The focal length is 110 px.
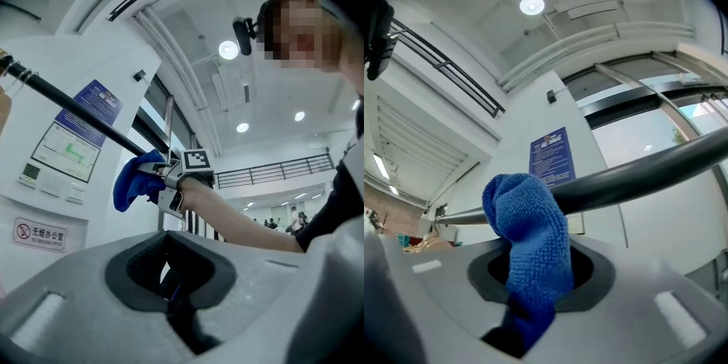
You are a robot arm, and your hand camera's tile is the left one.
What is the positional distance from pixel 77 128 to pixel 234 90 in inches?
170.37

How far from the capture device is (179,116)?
10.246 feet

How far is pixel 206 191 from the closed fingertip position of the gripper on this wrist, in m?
0.127

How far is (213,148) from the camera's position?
4942 mm

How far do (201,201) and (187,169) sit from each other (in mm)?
71

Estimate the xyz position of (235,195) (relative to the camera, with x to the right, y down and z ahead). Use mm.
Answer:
(2364, 607, 4552)

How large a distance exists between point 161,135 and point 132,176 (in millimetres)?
1525

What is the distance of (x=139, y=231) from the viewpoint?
1.066 m

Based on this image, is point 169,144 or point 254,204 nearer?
point 169,144

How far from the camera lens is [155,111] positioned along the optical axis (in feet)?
6.317

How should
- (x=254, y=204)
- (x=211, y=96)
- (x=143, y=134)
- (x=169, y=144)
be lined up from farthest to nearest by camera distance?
(x=254, y=204)
(x=211, y=96)
(x=169, y=144)
(x=143, y=134)

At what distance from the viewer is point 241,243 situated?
0.617 feet

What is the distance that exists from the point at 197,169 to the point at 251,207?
6.394m

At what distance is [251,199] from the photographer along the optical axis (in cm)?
463.1

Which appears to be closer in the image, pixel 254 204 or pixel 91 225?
pixel 91 225

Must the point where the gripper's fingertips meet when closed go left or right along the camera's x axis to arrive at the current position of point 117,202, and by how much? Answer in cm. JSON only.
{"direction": "left", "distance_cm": 14.1}

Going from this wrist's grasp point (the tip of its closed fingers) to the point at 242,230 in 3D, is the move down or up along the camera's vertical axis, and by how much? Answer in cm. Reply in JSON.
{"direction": "down", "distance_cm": 4.2}

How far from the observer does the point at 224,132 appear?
472.7 centimetres

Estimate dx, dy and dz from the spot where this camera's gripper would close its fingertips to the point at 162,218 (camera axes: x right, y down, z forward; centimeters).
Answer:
(-25.4, 45.3, 130.3)

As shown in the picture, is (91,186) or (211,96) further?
(211,96)

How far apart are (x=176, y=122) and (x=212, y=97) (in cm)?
188.6

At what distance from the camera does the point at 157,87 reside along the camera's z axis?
213.6cm

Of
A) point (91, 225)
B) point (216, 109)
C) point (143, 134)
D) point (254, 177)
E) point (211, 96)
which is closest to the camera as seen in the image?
point (91, 225)

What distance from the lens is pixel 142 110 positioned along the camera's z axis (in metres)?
1.232

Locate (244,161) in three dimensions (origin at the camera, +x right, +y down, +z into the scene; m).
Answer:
(2.981, -0.981, 4.822)

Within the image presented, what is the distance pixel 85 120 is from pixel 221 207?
317mm

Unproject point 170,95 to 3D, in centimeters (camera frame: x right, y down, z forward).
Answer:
(-26.2, -240.1, 249.2)
